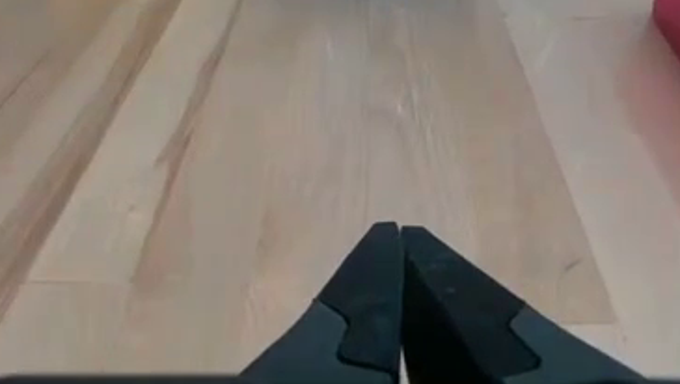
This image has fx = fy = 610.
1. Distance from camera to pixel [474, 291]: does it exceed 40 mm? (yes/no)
yes
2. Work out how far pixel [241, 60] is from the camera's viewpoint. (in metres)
0.377 m
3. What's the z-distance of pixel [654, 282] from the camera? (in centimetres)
24.1 cm
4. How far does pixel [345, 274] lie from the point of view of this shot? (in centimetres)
8.4 cm
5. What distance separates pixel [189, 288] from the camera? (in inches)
9.7 in
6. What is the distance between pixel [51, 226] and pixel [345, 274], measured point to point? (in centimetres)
23.3 cm
